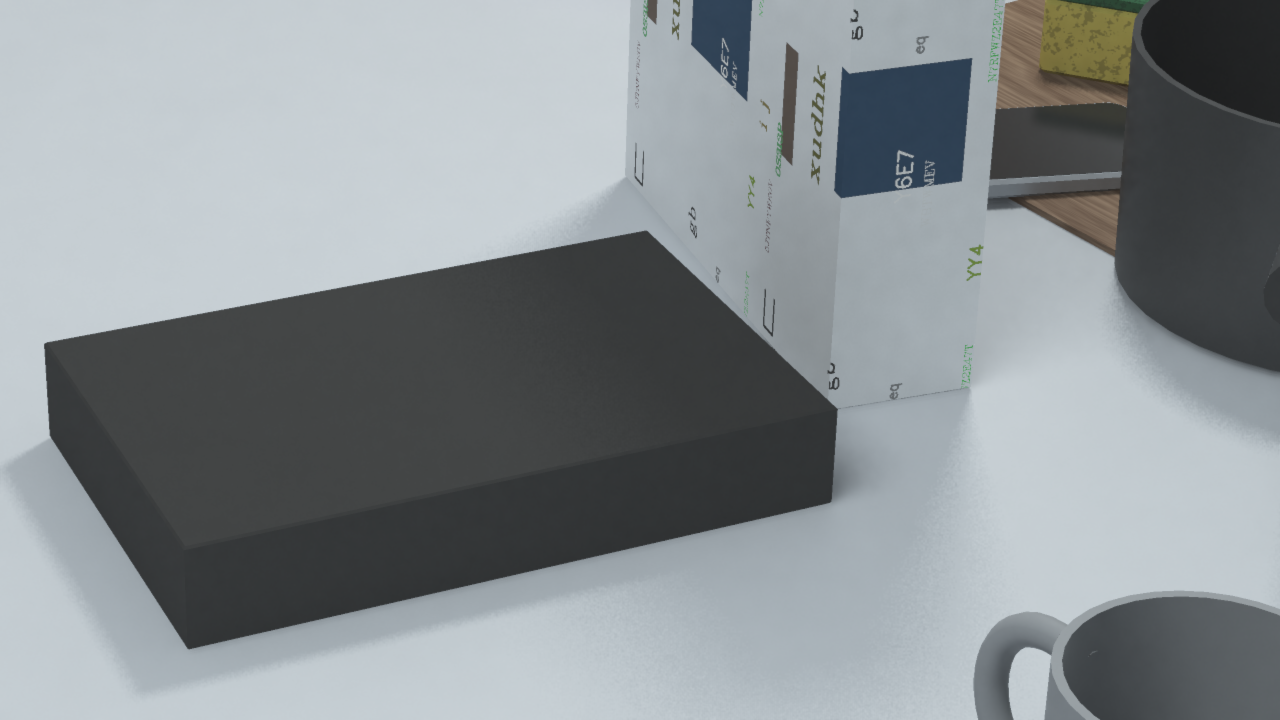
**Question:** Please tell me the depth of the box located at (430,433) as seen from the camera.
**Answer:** 107.4 cm.

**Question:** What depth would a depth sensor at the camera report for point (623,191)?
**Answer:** 132.4 cm.

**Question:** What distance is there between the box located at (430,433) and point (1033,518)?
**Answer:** 20.5 cm.

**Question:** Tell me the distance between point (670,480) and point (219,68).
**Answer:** 42.1 cm.

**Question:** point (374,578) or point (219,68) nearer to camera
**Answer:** Point (374,578).

